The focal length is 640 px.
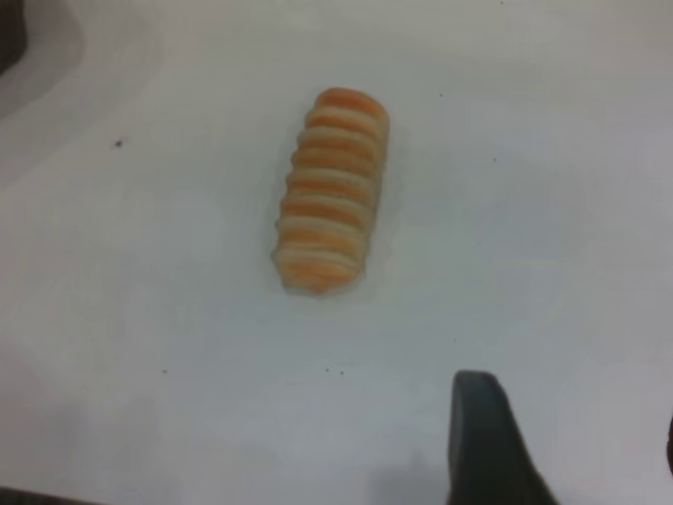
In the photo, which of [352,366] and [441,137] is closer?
[352,366]

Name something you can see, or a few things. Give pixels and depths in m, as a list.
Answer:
- bread (331, 189): 0.412 m

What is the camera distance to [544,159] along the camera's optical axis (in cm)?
46.5

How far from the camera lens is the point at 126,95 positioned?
1.601ft

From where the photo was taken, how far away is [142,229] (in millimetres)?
454

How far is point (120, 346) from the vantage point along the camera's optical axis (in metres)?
0.428

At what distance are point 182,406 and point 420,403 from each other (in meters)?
0.153

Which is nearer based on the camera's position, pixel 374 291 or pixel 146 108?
pixel 374 291

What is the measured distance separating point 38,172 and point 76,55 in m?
0.101

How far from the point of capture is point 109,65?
1.629 ft

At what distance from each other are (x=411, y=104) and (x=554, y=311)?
7.19 inches

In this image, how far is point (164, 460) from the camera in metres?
0.405

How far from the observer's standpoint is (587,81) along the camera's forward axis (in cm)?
48.4

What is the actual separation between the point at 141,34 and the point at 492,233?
1.018 ft

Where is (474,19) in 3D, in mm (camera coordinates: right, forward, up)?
(112, 503, 186)

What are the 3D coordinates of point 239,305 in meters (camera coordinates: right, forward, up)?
(-0.062, 0.435, -0.033)

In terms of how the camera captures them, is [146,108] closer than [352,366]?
No

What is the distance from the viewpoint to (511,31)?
49.9 centimetres
